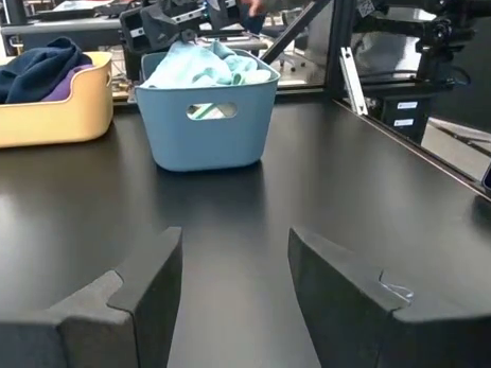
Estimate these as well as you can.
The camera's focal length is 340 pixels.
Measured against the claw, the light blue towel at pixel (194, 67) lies left.
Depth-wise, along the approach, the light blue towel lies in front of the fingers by 38.9 cm.
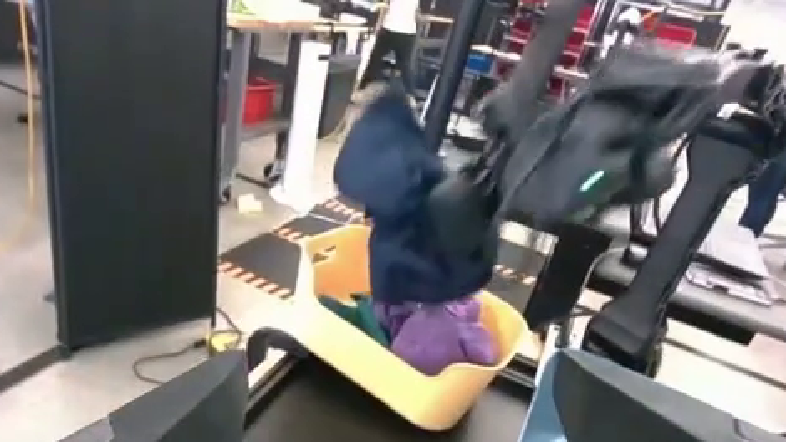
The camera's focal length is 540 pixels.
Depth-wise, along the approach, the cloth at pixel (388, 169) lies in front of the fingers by 41.7 cm.
